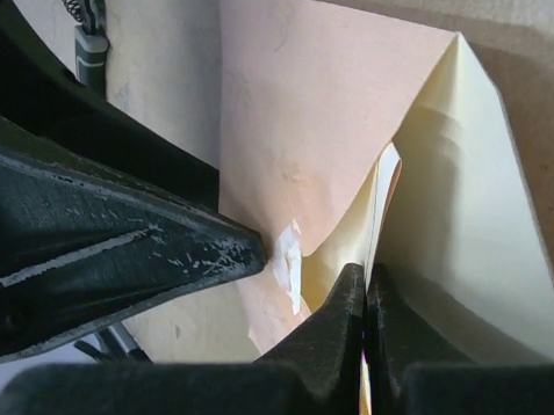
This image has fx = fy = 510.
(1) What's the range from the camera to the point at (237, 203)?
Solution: 19.7 centimetres from the camera.
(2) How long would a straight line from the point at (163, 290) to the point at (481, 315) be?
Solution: Close to 9.8 centimetres.
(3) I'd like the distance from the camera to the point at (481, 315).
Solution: 11.1 centimetres, roughly.
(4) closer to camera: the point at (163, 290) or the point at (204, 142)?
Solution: It looks like the point at (163, 290) is nearer.
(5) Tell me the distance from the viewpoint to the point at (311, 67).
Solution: Depth: 14.6 centimetres.
